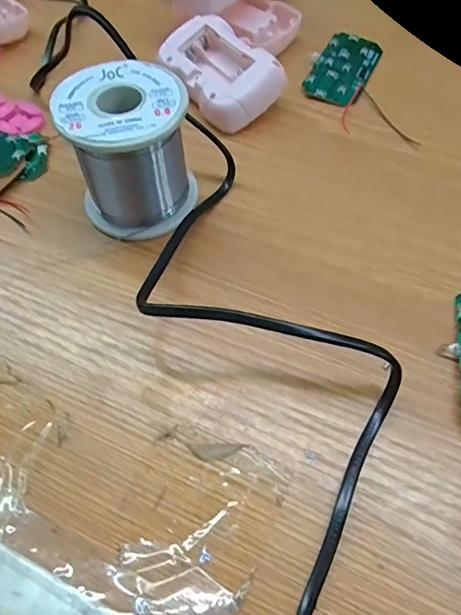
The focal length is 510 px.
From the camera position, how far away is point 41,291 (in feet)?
0.84

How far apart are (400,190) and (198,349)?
0.15 metres

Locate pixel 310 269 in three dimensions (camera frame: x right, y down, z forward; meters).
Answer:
(0.040, -0.019, 0.257)

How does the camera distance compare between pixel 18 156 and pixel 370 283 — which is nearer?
pixel 370 283

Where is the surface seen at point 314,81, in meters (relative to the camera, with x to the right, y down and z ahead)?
(0.055, -0.148, 0.334)

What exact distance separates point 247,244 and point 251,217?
2.0cm

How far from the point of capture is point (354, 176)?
0.963 ft

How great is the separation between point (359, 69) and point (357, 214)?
130 millimetres

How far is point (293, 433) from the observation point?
0.697 ft

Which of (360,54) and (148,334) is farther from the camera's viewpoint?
(360,54)

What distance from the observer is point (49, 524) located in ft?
0.64

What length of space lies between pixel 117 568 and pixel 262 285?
13.8 cm

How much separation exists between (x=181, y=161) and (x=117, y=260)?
63 millimetres

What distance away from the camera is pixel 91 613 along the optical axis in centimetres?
17.5

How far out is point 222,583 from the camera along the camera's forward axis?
18.4 cm

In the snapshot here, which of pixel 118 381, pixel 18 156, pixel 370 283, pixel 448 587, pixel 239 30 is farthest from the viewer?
pixel 239 30

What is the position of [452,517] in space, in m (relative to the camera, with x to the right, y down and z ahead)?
(0.085, 0.080, 0.194)

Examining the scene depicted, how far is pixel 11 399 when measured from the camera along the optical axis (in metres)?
0.22

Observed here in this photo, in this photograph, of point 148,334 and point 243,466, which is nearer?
point 243,466

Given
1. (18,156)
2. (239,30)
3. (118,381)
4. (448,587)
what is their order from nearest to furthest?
(448,587) → (118,381) → (18,156) → (239,30)

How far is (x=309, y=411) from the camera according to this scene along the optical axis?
0.22 metres

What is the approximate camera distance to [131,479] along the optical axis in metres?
0.20

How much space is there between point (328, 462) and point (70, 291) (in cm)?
14.8
